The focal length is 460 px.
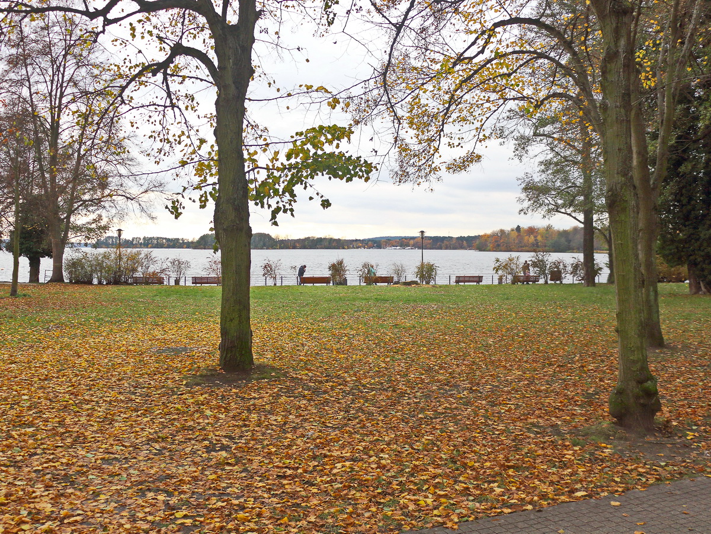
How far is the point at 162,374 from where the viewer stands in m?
7.56

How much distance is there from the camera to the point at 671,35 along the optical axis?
8.17 meters

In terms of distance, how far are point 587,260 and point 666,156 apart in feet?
62.1

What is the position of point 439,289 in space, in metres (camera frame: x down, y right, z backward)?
(1.28, 4.86, -26.77)

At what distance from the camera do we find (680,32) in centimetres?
834

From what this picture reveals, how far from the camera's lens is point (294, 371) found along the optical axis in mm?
7914

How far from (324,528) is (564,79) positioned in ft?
40.0

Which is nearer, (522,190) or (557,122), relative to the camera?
(557,122)

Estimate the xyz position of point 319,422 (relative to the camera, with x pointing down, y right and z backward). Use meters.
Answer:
(1.88, -0.44, -5.60)

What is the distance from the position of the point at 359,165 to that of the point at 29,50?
657 cm

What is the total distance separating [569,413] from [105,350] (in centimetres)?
845

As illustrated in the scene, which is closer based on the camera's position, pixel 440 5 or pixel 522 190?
pixel 440 5

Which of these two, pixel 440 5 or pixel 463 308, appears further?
pixel 463 308

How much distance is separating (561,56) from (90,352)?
37.3ft

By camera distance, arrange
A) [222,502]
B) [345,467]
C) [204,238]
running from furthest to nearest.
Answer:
[204,238] > [345,467] > [222,502]

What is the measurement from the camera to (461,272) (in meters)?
74.0

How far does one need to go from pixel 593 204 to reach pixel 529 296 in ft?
19.1

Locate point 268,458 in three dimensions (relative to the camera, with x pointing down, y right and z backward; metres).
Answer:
(1.88, -0.86, -4.57)

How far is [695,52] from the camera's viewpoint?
11.4 m

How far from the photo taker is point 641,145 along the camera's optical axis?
8047 millimetres

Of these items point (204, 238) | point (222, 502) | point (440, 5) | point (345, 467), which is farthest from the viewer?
point (204, 238)

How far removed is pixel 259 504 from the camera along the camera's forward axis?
368 centimetres

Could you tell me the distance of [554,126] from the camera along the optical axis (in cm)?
2159
